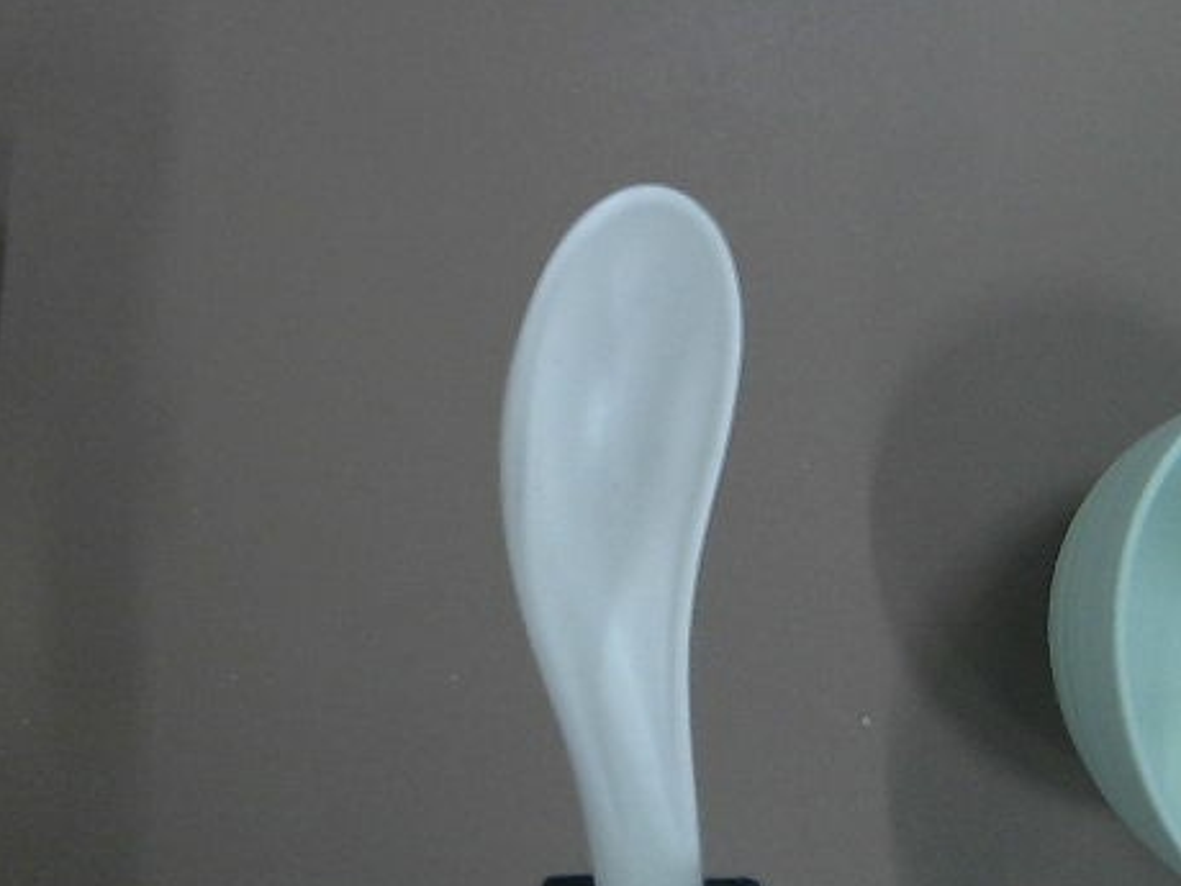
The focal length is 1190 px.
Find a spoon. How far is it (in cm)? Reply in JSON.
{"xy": [622, 386], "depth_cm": 17.6}
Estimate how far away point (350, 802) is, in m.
0.27
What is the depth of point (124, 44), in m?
0.28
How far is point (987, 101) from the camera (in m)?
0.35
